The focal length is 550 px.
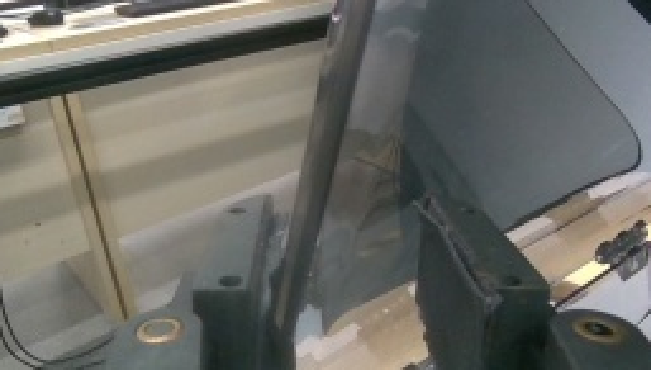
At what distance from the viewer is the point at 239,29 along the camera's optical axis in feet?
3.250

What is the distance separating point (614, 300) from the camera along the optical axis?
0.709 feet

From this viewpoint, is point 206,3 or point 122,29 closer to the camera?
point 122,29

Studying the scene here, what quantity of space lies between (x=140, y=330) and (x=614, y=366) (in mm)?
56

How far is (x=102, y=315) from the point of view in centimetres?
144.1

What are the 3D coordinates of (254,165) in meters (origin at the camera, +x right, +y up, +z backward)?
(-0.198, 0.052, -1.524)

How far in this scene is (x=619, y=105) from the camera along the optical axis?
0.568ft

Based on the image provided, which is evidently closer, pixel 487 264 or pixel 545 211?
pixel 487 264

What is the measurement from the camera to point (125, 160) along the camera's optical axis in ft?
4.225

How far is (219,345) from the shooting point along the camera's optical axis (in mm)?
75

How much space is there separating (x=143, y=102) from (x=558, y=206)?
1.223 metres

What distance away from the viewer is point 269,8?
138.4cm

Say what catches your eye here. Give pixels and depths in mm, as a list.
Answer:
- desk [11, 44]: 1067 mm

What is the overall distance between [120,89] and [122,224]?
0.331m

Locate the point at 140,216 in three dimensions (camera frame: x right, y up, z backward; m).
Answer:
(-0.466, -0.080, -1.359)

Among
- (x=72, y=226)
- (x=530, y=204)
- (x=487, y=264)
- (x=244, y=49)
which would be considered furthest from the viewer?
(x=72, y=226)

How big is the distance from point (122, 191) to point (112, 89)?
0.803 ft

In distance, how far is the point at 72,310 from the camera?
1.460 meters
